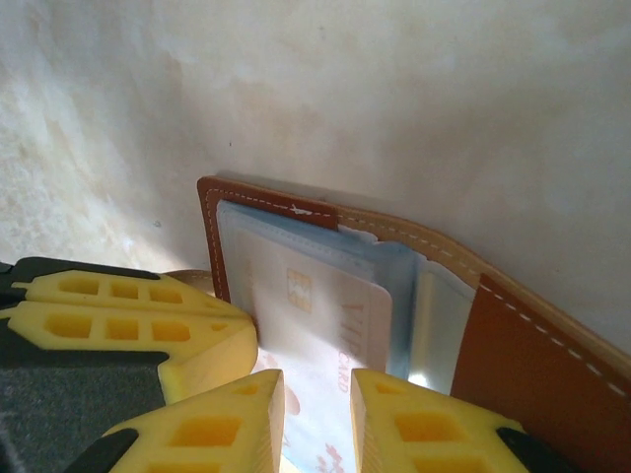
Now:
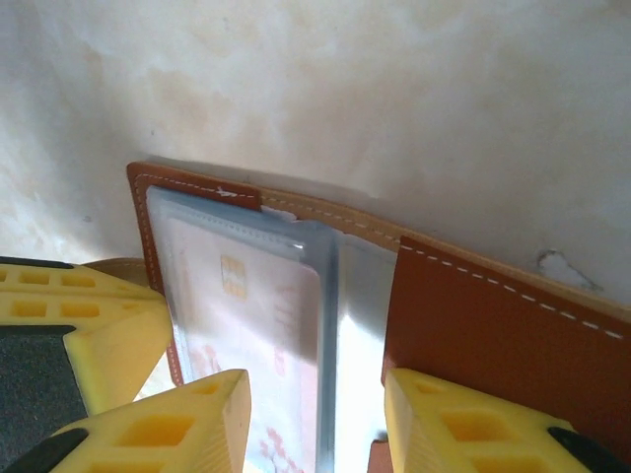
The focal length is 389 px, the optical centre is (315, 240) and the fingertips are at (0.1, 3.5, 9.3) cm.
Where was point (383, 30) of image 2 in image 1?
[516, 42]
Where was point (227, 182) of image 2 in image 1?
[301, 200]
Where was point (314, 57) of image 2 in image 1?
[423, 72]
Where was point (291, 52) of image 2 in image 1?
[396, 65]
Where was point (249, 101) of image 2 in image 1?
[342, 116]
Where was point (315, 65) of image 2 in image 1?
[425, 80]
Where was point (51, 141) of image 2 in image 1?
[127, 147]
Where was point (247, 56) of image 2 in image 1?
[344, 69]
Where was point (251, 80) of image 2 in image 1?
[346, 94]
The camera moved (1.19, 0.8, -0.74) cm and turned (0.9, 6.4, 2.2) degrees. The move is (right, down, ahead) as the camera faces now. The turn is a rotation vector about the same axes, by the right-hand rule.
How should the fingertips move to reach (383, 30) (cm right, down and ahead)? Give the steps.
Same point in image 1: (516, 42)
Lens distortion: small
Corrected for the turn = (516, 42) rotated by (-0.9, -6.4, -2.2) degrees = (455, 53)
Parallax in x = 455 - 383 = 72 px
Pixels from centre = 455 - 315 = 140 px
Depth = (focal length · move right - pixels from centre · move ahead) / parallax = (389 · 1.19 - 140 · (-0.74)) / 72 = (462.91 - (-103.6)) / 72 = 566.51 / 72 = 7.9 cm
Right of the camera = (x - centre x) · depth / focal length = (383 - 315) · 7.9 / 389 = 1.4 cm
Down from the camera = (y - centre y) · depth / focal length = (30 - 240) · 7.9 / 389 = -4.3 cm
From the fingertips = (right, down, depth) - fingertips = (1.4, -4.3, 7.9) - (0.1, 3.5, 9.3) = (1.3, -7.8, -1.4) cm
Between the fingers? no
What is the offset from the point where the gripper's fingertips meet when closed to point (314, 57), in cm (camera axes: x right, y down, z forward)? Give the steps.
Same point in image 1: (423, 72)
Lens distortion: small
Corrected for the turn = (423, 72) rotated by (-0.9, -6.4, -2.2) degrees = (371, 80)
Parallax in x = 371 - 314 = 57 px
Pixels from centre = 371 - 315 = 56 px
Depth = (focal length · move right - pixels from centre · move ahead) / parallax = (389 · 1.19 - 56 · (-0.74)) / 57 = (462.91 - (-41.44)) / 57 = 504.35 / 57 = 8.8 cm
Right of the camera = (x - centre x) · depth / focal length = (314 - 315) · 8.8 / 389 = 0.0 cm
Down from the camera = (y - centre y) · depth / focal length = (57 - 240) · 8.8 / 389 = -4.1 cm
From the fingertips = (right, down, depth) - fingertips = (0.0, -4.1, 8.8) - (0.1, 3.5, 9.3) = (-0.1, -7.6, -0.5) cm
Between the fingers? no
